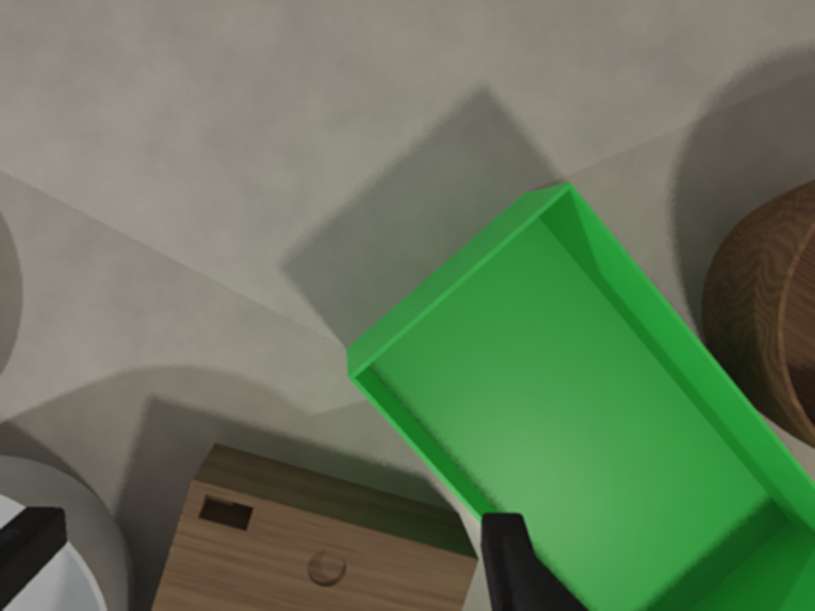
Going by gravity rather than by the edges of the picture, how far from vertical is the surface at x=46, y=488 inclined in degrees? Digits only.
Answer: 4
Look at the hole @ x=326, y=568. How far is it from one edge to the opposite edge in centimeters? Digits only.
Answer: 2.1
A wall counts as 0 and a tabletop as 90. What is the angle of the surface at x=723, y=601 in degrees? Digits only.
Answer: 0
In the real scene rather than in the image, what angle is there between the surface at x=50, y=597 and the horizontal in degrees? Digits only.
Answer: 0
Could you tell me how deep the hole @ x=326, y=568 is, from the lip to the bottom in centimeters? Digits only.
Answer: 0.3
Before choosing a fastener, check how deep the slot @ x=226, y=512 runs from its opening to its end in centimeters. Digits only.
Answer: 1.9
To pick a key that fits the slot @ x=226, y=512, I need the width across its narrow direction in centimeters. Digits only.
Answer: 1.3
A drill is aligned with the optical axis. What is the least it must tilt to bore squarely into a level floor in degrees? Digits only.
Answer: 7
